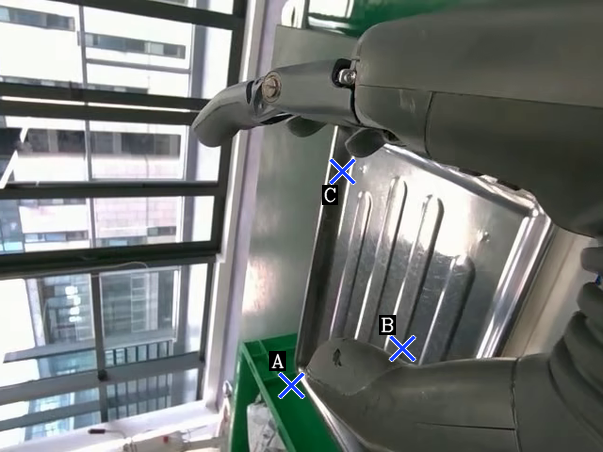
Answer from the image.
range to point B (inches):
13.4
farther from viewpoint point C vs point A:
point A
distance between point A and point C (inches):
11.6
